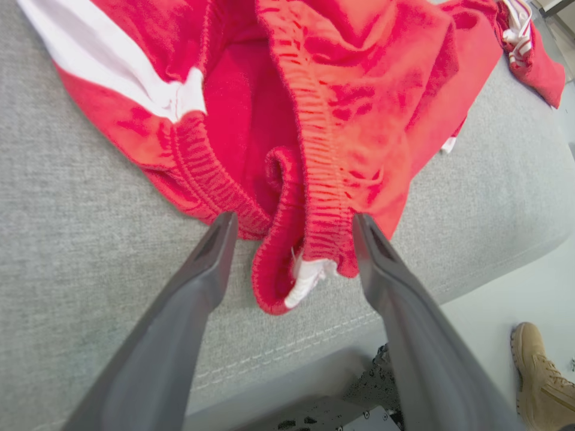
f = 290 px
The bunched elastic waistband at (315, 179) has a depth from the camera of 10.6 cm.
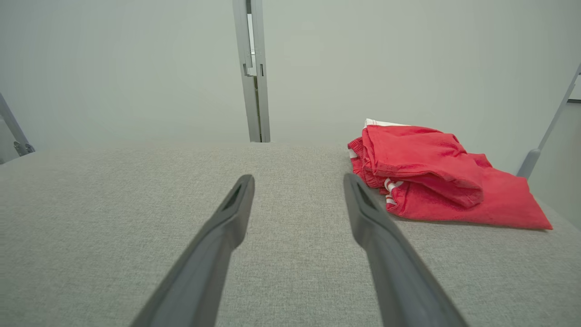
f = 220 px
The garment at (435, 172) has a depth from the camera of 25.1 cm.
